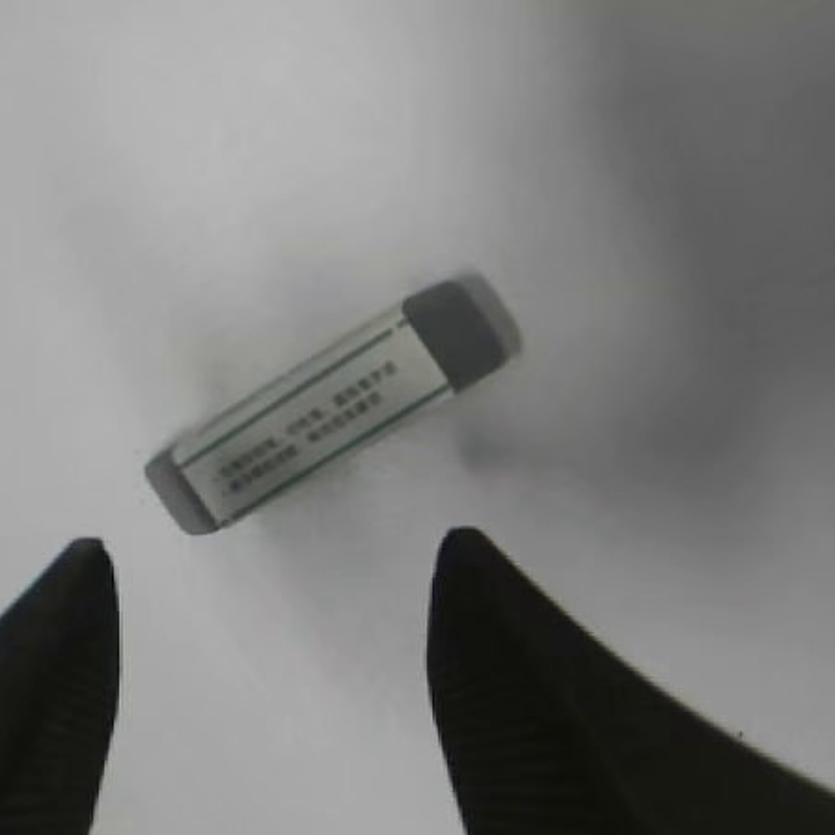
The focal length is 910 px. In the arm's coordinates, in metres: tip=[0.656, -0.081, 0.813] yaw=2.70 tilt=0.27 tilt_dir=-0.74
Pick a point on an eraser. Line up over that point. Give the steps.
Eraser: pixel (334, 405)
Spot straight below the gripper: (332, 481)
Gap right in the picture ≈ 0.002 m
Gap up in the picture ≈ 0.017 m
Picture right, in the arm's axes = (cos(yaw), sin(yaw)) = (cos(2.70), sin(2.70)) = (-0.904, 0.427)
Picture up, in the arm's axes = (-sin(yaw), cos(yaw)) = (-0.427, -0.904)
Move = gap right × picture right + gap up × picture up = 0.002 × (-0.904, 0.427) + 0.017 × (-0.427, -0.904) = (-0.009, -0.015) m
Target = tip + move = (0.656, -0.081) + (-0.009, -0.015) = (0.647, -0.096) m
Length of the move = √((-0.009)² + (-0.015)²) = 0.017 m
Lined up to begin with (within 0.02 m)? 0.017 < 0.02, so yes
